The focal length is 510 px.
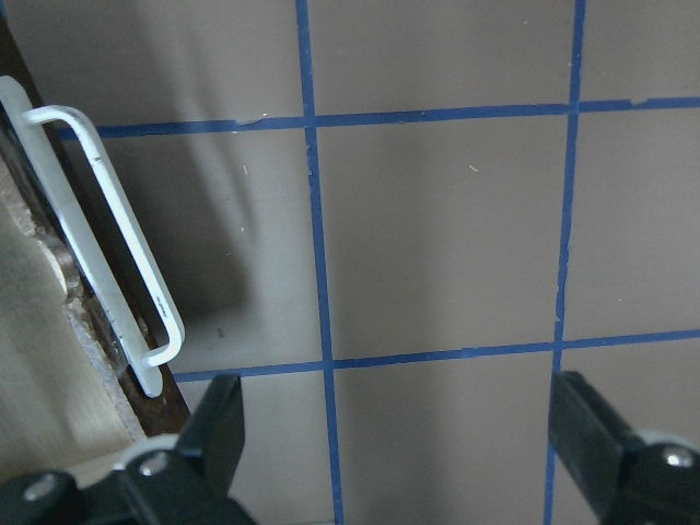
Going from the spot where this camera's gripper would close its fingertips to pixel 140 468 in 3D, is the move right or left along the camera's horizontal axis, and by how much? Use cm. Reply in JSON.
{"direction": "left", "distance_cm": 5.3}

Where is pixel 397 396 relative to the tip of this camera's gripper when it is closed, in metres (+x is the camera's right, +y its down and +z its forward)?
(0.029, 0.102, 0.372)

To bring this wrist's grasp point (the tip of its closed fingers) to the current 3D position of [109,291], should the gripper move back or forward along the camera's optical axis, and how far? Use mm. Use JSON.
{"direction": "forward", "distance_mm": 153}

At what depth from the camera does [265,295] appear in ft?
1.60

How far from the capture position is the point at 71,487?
9.8 cm

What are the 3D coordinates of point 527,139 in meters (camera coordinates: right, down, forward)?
(0.154, -0.111, 0.465)

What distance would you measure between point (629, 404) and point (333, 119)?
43.8 centimetres

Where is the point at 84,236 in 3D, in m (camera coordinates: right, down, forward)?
(-0.162, -0.014, 0.301)

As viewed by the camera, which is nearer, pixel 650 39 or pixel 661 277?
pixel 650 39

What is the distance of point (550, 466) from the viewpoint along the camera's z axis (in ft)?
1.88

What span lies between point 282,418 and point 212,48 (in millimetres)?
357

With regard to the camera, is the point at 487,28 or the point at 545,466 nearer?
the point at 487,28

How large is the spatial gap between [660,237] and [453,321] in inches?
8.64

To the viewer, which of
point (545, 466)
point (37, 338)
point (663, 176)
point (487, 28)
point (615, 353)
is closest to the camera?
point (37, 338)

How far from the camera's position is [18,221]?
0.868ft

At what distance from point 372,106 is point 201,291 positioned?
0.23 metres

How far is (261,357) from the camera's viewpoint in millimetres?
506

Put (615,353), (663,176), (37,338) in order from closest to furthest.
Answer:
(37,338), (663,176), (615,353)

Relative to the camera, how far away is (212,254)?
472 millimetres

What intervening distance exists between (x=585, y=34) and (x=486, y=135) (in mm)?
119

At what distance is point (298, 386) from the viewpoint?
51.8cm

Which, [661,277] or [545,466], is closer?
[661,277]

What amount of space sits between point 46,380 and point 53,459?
0.07 metres

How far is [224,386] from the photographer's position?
0.14 metres

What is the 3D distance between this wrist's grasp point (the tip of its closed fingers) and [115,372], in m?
0.21

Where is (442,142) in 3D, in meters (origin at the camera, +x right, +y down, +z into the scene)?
(0.075, -0.106, 0.460)

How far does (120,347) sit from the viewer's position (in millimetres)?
309
